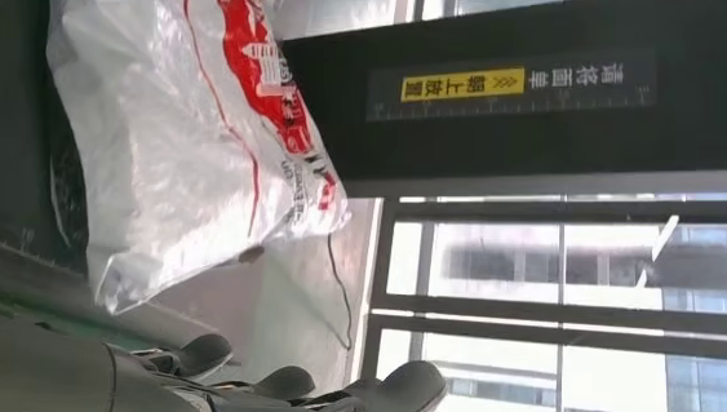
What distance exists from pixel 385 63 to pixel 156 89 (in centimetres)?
25.0

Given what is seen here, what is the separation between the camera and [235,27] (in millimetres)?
335

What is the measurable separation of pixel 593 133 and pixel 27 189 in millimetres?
350

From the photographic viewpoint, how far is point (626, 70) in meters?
0.41

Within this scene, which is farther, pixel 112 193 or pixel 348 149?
pixel 348 149

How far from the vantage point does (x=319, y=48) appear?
49.6 centimetres

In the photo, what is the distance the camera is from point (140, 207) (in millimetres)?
247

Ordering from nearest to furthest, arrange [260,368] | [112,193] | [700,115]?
[112,193] → [700,115] → [260,368]

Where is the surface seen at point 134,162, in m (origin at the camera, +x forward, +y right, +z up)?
(0.244, -0.104, 0.020)

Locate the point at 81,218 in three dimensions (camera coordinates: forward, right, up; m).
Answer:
(0.282, -0.151, -0.007)

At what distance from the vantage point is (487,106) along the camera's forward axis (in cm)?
42.9

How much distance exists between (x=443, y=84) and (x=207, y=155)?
22.7 cm

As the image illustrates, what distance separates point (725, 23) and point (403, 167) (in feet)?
0.73

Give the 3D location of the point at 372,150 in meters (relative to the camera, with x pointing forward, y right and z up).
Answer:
(0.444, 0.005, 0.043)

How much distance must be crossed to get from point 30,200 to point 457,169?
0.930 feet

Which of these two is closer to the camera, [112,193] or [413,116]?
[112,193]

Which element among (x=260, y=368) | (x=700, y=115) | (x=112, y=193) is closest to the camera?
(x=112, y=193)

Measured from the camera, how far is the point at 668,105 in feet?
1.28

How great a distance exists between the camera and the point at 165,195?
0.26 m

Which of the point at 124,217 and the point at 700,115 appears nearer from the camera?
the point at 124,217

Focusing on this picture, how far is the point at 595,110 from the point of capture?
40.4cm

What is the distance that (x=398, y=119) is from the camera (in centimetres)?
44.7

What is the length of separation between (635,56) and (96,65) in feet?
1.14
